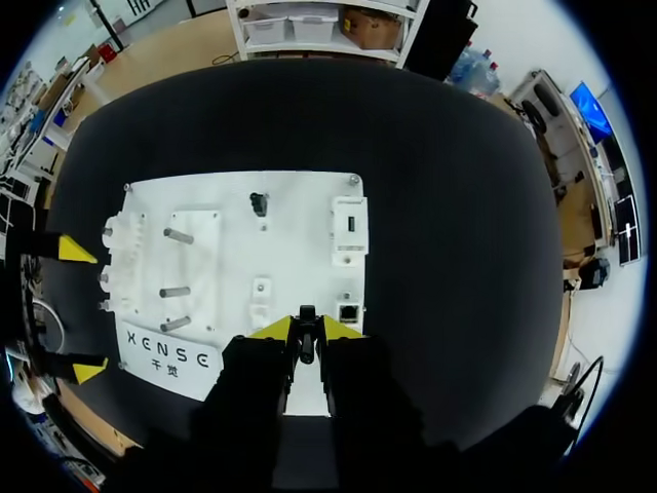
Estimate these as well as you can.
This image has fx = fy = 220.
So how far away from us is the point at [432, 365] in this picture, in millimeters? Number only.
185
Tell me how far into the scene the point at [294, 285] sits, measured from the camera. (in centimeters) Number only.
18.9
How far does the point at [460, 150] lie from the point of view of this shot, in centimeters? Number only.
23.0
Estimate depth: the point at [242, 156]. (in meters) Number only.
0.215
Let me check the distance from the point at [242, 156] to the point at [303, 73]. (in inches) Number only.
6.4
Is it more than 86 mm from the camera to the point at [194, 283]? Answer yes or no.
yes
